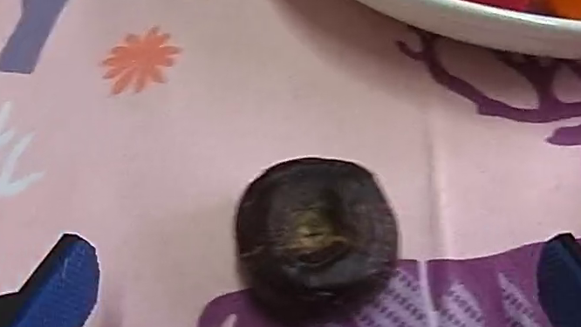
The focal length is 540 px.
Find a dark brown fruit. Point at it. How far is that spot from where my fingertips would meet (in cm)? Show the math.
Where the fingertips would meet: at (314, 232), depth ~ 13.1 cm
Dark brown fruit: at (317, 237), depth ~ 12.3 cm
Ahead = object depth - fingertip depth = 12.3 - 13.1 = -0.8 cm
Right of the fingertips ~ 0.1 cm
Down from the fingertips ~ -0.1 cm
Distance = sqrt(ahead**2 + right**2 + down**2) = sqrt((-0.8)**2 + 0.1**2 + (-0.1)**2) = 0.8 cm
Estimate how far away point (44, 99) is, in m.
0.190
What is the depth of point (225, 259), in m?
0.143
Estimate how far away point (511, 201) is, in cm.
14.9
